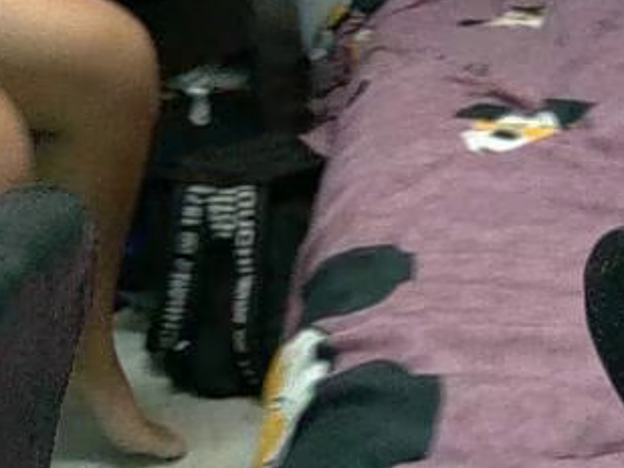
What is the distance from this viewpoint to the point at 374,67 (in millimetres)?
1042

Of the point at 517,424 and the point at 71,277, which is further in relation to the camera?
the point at 517,424

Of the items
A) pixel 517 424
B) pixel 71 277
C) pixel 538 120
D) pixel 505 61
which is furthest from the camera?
pixel 505 61

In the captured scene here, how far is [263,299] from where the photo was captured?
1.13 metres

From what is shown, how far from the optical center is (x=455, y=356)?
395 millimetres

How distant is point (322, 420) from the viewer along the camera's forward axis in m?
0.39

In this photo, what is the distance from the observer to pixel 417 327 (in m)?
0.42

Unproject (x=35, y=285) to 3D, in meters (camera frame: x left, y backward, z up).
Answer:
(0.026, -0.078, -0.005)

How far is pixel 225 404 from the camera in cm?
115.2

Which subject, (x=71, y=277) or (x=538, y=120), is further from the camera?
(x=538, y=120)

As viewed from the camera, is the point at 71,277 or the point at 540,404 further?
the point at 540,404

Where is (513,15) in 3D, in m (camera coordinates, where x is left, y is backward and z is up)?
(-0.288, -1.169, 0.314)

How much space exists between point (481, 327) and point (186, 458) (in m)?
0.73

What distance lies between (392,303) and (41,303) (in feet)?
1.30

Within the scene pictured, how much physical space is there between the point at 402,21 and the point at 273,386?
898mm

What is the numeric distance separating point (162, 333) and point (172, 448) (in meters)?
0.18

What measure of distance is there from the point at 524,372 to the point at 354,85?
727mm

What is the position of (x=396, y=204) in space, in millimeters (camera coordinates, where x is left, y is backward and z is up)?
(-61, -603, 22)

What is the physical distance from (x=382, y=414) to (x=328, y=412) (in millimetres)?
38

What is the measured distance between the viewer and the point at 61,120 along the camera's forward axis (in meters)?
0.78

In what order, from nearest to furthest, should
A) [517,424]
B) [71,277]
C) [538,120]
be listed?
[71,277] → [517,424] → [538,120]

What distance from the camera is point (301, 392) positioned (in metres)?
0.43

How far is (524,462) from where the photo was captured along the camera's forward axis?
0.32 m
